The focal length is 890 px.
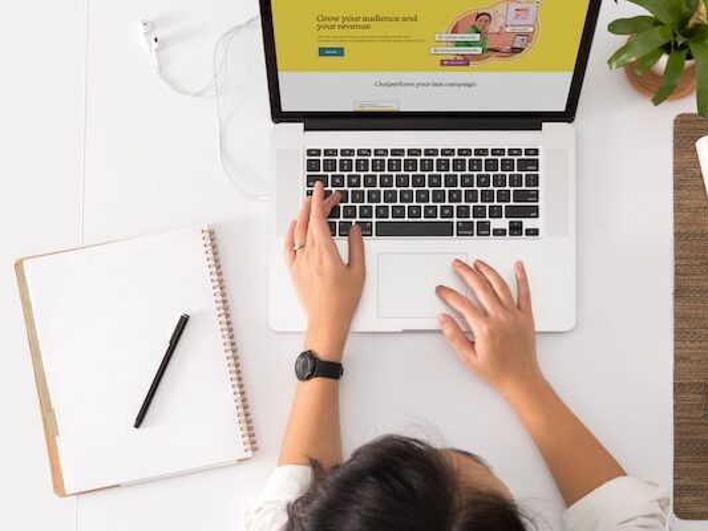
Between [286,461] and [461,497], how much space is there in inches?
9.6

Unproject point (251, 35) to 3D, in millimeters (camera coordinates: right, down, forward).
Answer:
(-122, -275, 1064)

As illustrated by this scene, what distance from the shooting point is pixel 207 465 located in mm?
981

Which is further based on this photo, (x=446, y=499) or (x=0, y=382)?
(x=0, y=382)

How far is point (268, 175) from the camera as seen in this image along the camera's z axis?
103cm

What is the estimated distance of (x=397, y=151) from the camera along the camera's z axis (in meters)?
1.01

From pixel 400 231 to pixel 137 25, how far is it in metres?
0.40

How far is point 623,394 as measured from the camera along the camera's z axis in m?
0.99

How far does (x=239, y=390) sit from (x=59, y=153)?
356mm

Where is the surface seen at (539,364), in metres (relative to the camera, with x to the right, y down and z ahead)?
(0.21, 0.11, 1.00)

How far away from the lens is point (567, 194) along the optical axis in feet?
3.30

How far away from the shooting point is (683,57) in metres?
0.93

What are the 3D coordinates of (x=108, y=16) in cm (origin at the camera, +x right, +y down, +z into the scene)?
(-29, -30, 106)

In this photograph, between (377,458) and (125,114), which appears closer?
(377,458)

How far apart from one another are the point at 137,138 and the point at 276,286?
0.24m

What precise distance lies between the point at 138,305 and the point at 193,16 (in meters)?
0.35

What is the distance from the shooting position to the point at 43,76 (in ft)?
3.49

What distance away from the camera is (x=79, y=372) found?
3.25 feet

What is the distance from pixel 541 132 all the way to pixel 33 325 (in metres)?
0.61

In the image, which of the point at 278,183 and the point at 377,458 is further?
the point at 278,183

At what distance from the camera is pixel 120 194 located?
40.8 inches
